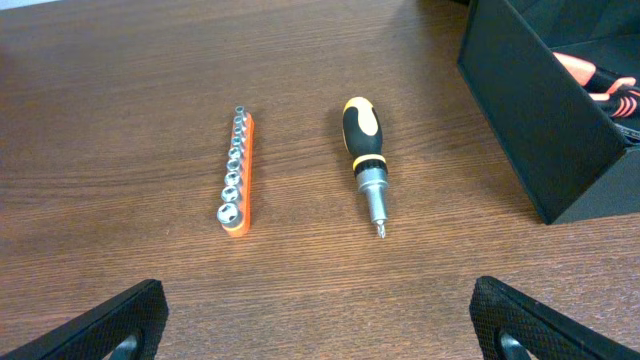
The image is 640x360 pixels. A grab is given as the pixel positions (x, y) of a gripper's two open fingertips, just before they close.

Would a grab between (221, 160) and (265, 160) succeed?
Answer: Yes

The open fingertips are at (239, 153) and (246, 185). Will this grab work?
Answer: No

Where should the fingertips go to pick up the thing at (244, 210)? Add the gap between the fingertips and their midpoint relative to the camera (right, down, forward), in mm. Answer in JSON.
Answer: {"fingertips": [[222, 171], [264, 166]], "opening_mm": 36, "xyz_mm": [-64, -10, 270]}

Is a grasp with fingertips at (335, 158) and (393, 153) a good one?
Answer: Yes

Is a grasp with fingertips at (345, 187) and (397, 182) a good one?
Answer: Yes

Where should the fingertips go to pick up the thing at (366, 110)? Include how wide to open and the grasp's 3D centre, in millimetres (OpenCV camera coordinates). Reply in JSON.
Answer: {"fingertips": [[338, 172], [397, 165]], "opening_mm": 46, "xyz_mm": [36, -9, 252]}

